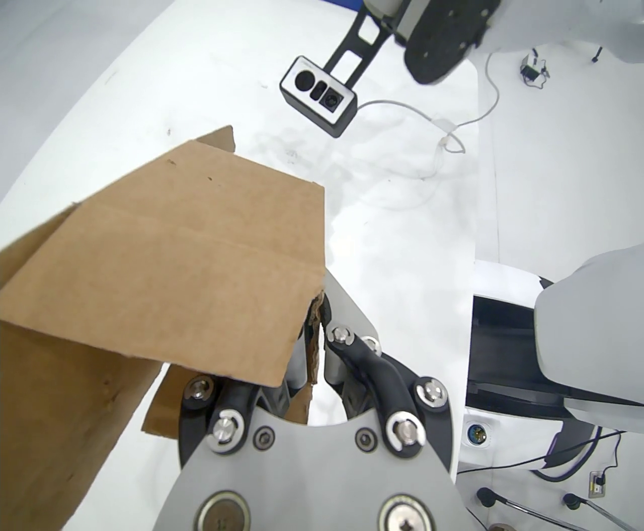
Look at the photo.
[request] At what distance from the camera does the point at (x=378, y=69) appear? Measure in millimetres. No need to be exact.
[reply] 415 mm
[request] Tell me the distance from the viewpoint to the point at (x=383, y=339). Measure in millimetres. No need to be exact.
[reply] 275 mm
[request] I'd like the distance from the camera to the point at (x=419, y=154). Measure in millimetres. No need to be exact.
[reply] 367 mm
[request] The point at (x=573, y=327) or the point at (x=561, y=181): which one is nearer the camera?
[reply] the point at (x=573, y=327)
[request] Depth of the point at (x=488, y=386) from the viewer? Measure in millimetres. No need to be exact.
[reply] 724 mm
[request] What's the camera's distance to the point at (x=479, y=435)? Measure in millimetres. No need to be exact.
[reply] 585 mm
